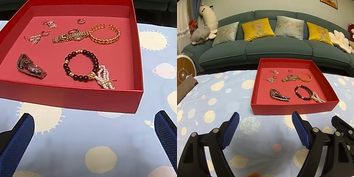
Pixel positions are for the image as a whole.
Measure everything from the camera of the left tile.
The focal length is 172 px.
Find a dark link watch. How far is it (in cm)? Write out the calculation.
Pixel: (70, 37)
Endpoints: (57, 37), (89, 34)
Size in the image = sqrt((89 - 57)**2 + (37 - 34)**2) = 32 px
Physical size ~ 6.2 cm
Distance = focal length * physical size / size in the image = 172 * 6.2 / 32 = 33.3 cm
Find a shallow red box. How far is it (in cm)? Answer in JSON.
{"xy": [65, 97], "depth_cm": 20.0}
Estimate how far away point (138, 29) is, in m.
0.340
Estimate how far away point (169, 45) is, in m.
0.300
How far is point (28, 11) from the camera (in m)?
0.366
